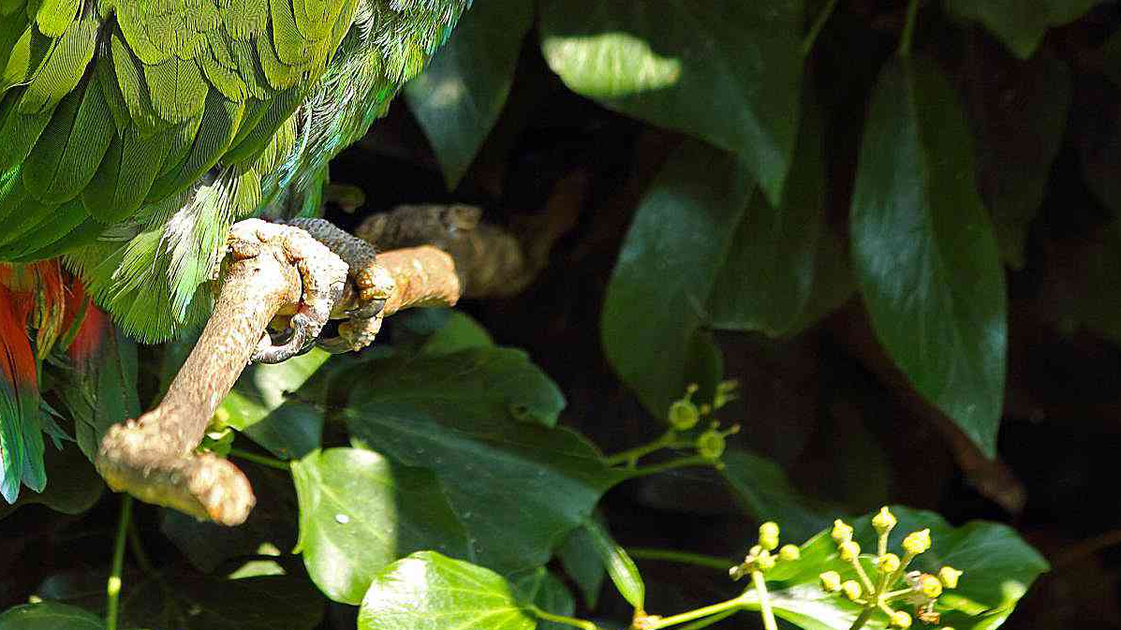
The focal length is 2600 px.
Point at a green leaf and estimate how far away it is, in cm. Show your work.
Pixel: (930, 246)
Edges: (894, 55), (986, 453)
Apparent span = √((986 − 894)² + (453 − 55)²) = 408 px
True span ≈ 10.3 cm
Distance = focal length × true span ÷ apparent span = 2600 × 10.3 ÷ 408 = 65.6 cm
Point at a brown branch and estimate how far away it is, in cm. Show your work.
Pixel: (244, 326)
Edges: (106, 480), (475, 214)
Apparent span = √((475 − 106)² + (480 − 214)²) = 455 px
True span ≈ 8.9 cm
Distance = focal length × true span ÷ apparent span = 2600 × 8.9 ÷ 455 = 50.9 cm
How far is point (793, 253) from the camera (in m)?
0.679
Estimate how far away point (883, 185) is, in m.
0.665
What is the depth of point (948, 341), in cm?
64.6
